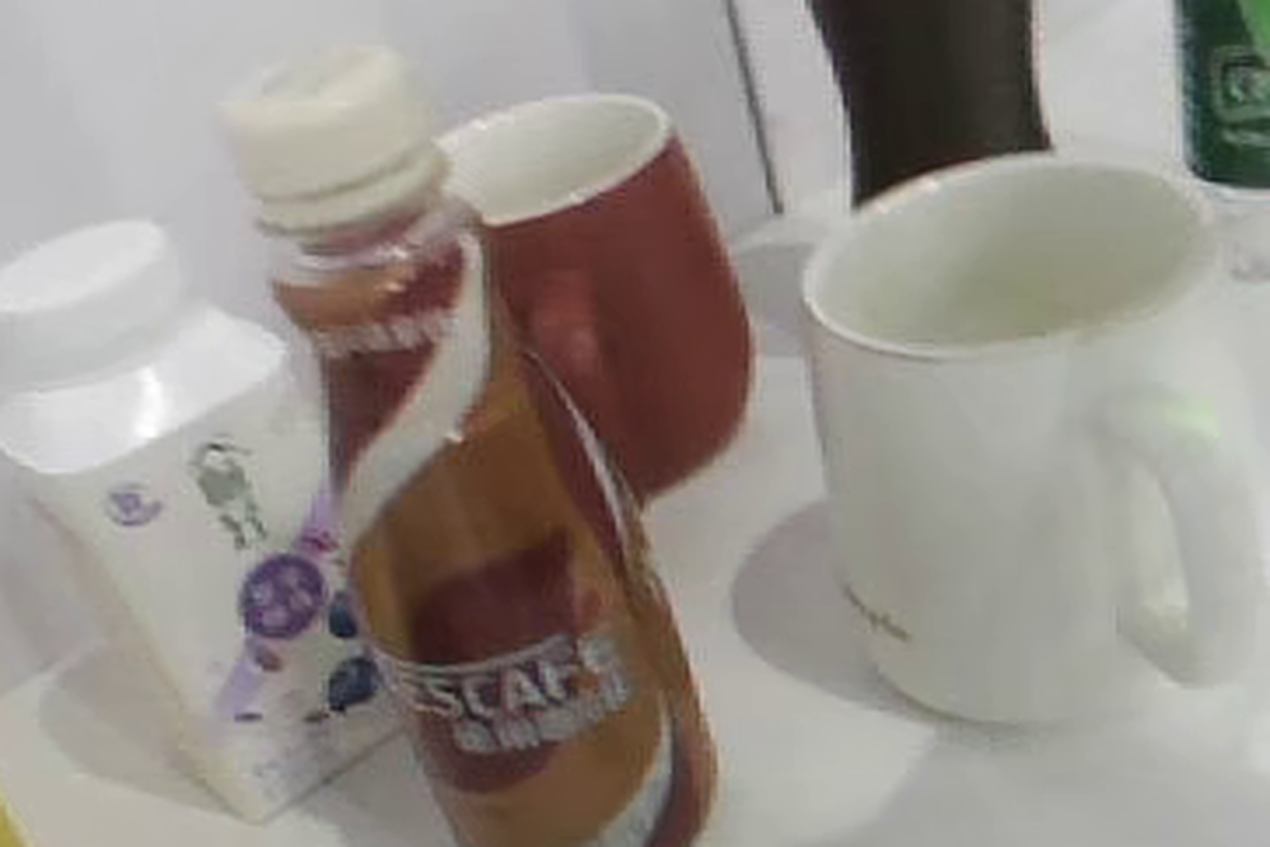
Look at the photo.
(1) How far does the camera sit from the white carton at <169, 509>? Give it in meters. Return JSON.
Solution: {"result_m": 0.353}
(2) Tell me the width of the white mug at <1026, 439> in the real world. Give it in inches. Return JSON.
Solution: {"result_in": 3.3}
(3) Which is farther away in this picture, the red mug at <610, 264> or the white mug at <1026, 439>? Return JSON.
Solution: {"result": "red mug"}
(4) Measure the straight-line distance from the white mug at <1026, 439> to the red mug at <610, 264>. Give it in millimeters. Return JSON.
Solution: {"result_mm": 153}
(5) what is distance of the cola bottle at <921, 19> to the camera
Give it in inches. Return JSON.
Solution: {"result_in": 16.8}
